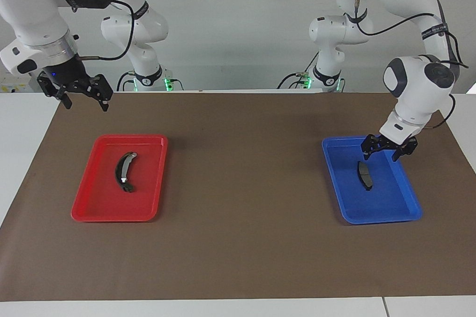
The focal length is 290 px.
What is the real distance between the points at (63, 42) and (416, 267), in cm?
105.4
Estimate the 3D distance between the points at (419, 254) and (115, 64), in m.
1.867
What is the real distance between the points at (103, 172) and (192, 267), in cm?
45.9
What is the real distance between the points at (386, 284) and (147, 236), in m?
0.710
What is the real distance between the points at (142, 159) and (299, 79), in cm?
86.4
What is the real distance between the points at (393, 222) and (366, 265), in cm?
17.1
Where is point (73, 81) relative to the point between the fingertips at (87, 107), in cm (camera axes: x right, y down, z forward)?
3.0, -3.8, -11.3
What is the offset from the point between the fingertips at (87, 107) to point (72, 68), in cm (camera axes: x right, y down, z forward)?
4.0, -6.0, -13.2
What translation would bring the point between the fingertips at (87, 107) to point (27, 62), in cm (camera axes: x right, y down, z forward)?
-0.7, -5.3, -19.5
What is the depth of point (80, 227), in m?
0.890
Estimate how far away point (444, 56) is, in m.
0.736
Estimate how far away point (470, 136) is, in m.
1.141
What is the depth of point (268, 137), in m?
1.109
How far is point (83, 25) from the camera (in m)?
1.618
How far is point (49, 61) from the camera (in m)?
0.543
